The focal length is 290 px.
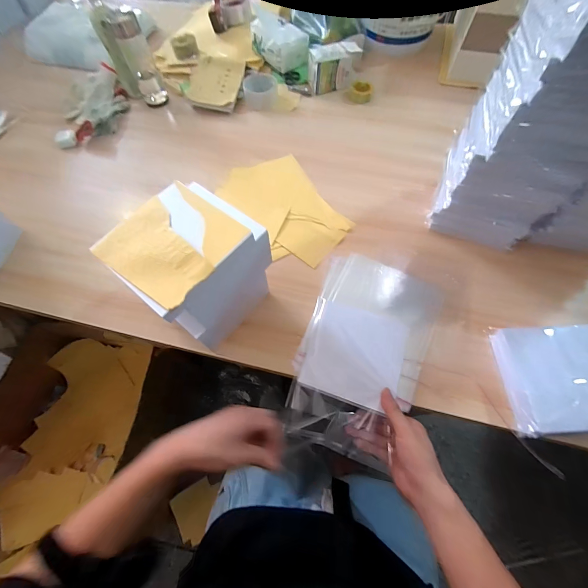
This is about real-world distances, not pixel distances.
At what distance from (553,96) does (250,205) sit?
0.50 meters

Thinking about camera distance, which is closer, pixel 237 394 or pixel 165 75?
pixel 165 75

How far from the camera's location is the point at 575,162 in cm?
39.4

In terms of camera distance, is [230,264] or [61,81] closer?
[230,264]

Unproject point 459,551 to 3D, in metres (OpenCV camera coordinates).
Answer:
(0.186, 0.289, 0.324)

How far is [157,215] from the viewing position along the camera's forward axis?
384 millimetres

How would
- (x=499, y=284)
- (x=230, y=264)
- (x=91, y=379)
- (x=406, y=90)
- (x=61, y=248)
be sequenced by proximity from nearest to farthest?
1. (x=230, y=264)
2. (x=499, y=284)
3. (x=61, y=248)
4. (x=406, y=90)
5. (x=91, y=379)

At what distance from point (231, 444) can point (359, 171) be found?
60.5 centimetres

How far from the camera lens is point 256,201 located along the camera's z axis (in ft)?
2.10

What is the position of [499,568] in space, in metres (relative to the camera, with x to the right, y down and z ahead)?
(0.221, 0.295, 0.309)

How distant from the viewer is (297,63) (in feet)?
2.75

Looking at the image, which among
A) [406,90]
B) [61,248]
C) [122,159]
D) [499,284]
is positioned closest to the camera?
[499,284]

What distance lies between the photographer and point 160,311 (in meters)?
0.33

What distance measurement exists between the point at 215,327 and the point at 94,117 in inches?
27.59

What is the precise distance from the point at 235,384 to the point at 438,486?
1059mm

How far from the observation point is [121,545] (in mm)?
307

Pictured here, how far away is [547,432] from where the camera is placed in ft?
1.29

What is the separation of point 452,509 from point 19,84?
1.60 meters

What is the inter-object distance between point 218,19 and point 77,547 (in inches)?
48.95

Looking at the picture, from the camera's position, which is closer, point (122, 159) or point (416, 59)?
point (122, 159)

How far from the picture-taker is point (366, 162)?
656mm

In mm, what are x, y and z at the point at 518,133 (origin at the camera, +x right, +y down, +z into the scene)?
(299, -213, 383)

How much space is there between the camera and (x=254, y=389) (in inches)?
51.62
